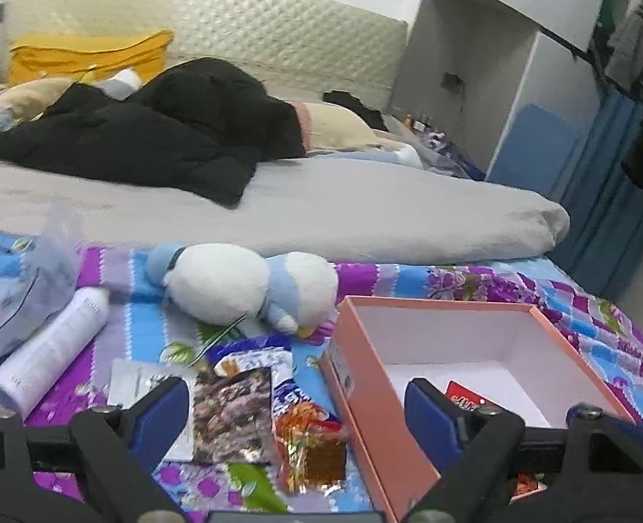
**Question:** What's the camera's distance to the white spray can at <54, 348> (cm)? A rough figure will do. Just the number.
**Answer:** 44

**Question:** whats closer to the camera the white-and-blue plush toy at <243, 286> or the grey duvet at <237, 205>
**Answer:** white-and-blue plush toy

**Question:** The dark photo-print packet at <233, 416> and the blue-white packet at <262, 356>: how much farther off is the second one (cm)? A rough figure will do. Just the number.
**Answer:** 8

